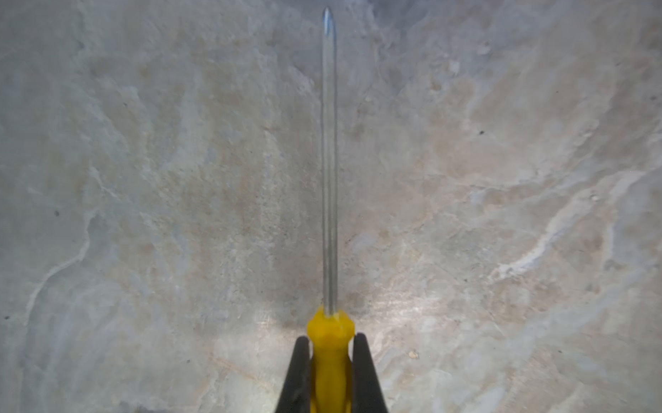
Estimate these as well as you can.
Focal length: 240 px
Q: How far back from the lens is the screwdriver at column 329, row 186?
A: Roughly 11.9 centimeters.
Q: depth of the spot at pixel column 410, row 380
A: Close to 12.9 centimeters.
Q: Report the depth value at the spot at pixel column 530, row 114.
A: Approximately 12.1 centimeters.
Q: What is the depth value of the spot at pixel column 403, row 401?
A: Depth: 13.0 centimeters.
